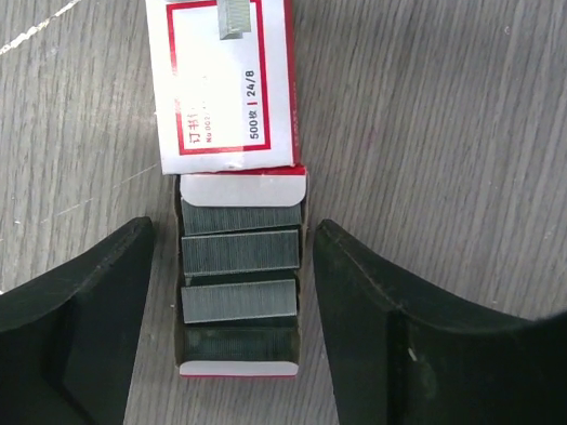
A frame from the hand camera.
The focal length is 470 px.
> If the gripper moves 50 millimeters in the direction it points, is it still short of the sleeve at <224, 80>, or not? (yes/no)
No
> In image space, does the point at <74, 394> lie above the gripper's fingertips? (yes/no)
No
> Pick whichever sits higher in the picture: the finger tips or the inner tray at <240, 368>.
The finger tips
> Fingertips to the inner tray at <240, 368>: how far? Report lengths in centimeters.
Roughly 4.3 centimeters
